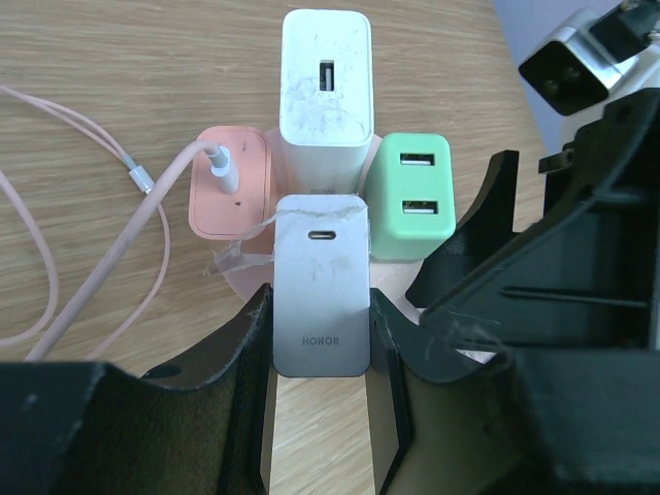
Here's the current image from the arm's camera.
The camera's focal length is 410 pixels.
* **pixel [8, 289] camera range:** 8.1 inches
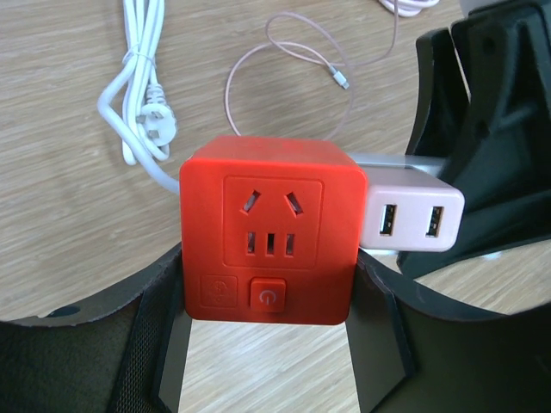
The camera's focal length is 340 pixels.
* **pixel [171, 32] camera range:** 13.0 inches
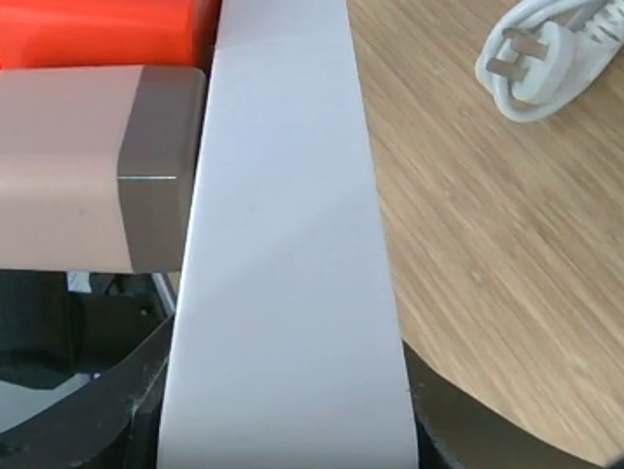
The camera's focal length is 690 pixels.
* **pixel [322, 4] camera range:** 6.0 inches
